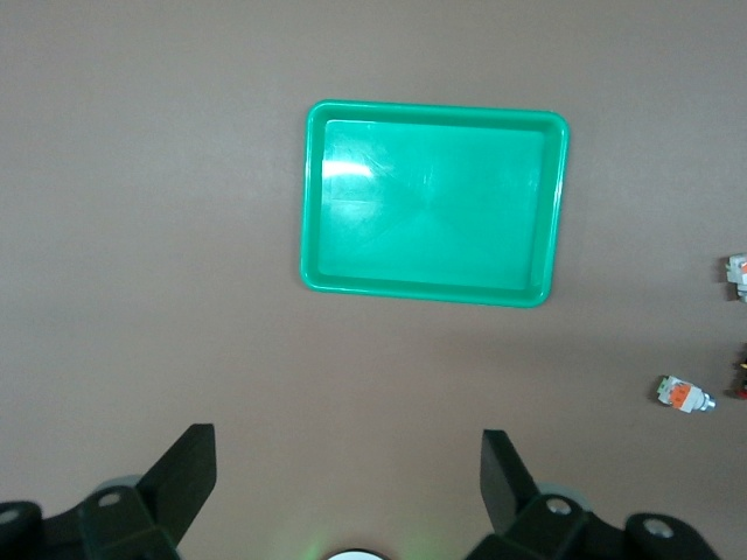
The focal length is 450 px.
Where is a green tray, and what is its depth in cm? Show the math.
Position in the image: (432, 203)
Endpoints: (305, 196), (558, 210)
Span in the image = √((558 − 305)² + (210 − 196)²) = 253 px
True span ≈ 33.6 cm
Depth = focal length × true span / span in the image = 450 × 33.6 / 253 = 59.8 cm
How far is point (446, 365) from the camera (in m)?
0.65
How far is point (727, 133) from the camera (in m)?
0.58
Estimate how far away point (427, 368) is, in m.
0.66
